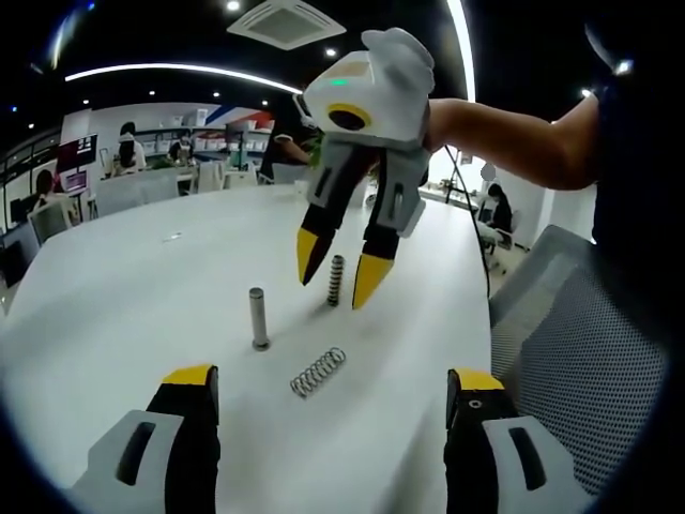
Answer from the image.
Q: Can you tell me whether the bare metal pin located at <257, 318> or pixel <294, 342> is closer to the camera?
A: bare metal pin located at <257, 318>
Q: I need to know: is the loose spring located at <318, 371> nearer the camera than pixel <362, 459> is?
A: No
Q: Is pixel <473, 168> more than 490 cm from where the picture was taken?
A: No
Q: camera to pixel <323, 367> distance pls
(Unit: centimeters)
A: 17.3
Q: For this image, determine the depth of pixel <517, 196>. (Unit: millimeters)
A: 3365
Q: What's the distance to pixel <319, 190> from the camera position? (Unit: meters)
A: 0.175
